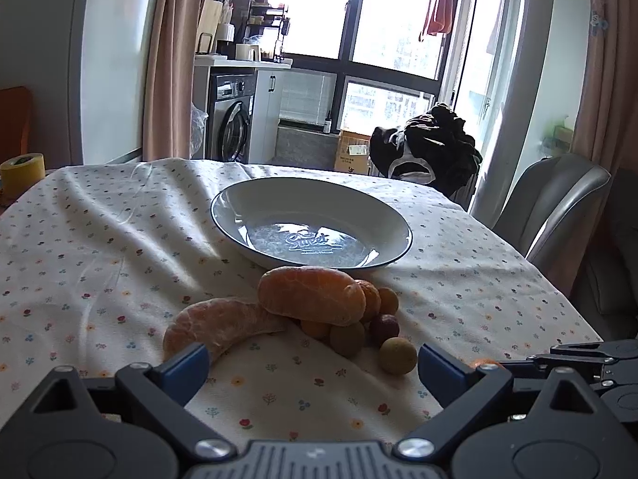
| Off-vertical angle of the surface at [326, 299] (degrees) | 34 |
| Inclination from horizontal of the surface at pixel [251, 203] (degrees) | 34 |
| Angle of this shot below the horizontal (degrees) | 28 |
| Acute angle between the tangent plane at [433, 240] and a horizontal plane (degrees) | 0 |
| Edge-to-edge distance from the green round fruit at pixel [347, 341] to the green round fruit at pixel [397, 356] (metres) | 0.013 |
